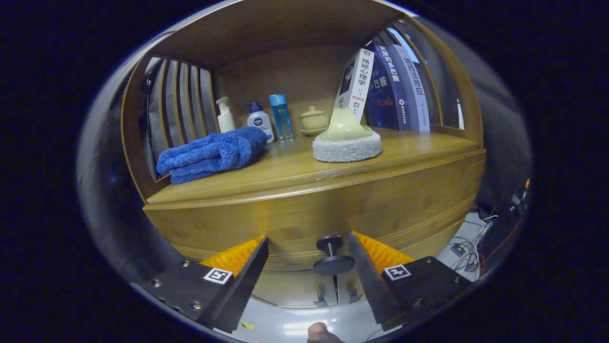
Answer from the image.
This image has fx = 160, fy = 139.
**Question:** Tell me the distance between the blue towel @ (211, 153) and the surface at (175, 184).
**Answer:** about 11.2 centimeters

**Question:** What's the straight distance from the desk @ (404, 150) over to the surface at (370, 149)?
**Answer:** about 5.0 centimeters

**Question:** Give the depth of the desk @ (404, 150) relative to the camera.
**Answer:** about 15.0 centimeters

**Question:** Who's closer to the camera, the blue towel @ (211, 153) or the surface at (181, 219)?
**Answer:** the surface at (181, 219)

